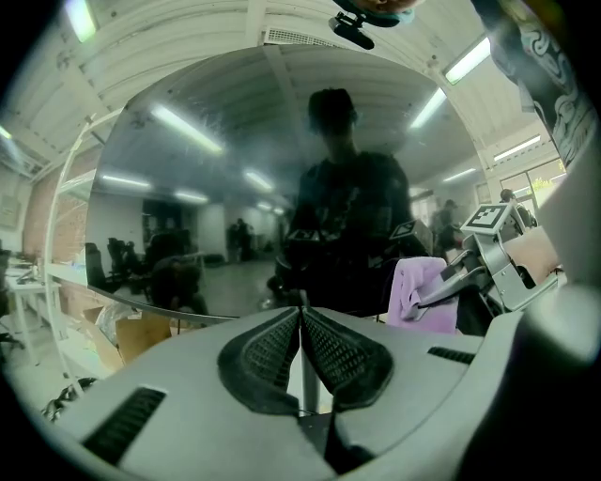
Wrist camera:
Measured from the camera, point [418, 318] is 16.6 centimetres away.
